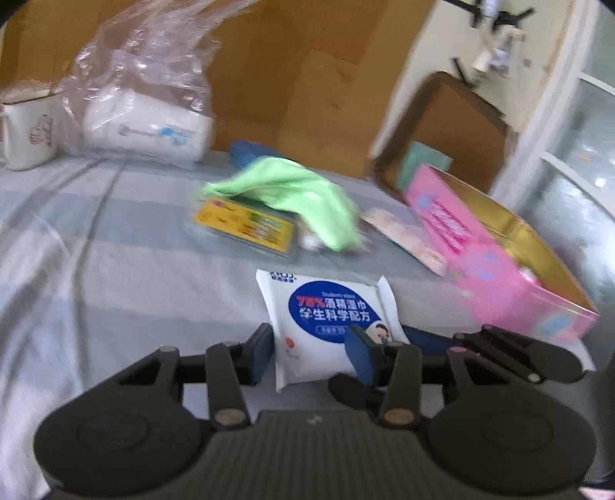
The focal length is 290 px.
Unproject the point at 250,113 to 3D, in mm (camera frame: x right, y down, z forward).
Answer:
(-103, -240, 403)

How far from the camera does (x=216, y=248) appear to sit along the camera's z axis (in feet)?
0.68

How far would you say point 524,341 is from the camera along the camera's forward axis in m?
0.15

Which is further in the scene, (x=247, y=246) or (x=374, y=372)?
(x=247, y=246)

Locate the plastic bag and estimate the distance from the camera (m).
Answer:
(142, 107), 0.230 m

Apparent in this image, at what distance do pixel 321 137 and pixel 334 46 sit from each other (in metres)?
0.17

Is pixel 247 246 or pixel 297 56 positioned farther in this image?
pixel 297 56

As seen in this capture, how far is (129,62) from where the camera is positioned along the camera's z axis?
202 millimetres

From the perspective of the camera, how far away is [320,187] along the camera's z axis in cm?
25.7

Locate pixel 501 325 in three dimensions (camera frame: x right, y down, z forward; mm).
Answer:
(195, 64, 249)

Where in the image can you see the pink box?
(499, 261)

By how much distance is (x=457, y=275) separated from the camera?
1.000 feet

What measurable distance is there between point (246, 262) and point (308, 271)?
4.9 cm

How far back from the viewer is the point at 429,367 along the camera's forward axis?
88 millimetres

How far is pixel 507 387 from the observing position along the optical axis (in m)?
0.06

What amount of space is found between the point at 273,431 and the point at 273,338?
9.0cm

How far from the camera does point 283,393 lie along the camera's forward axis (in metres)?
0.14

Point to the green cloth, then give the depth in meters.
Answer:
[292, 192], 0.251 meters

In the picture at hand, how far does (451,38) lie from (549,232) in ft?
1.59

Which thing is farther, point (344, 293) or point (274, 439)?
point (344, 293)
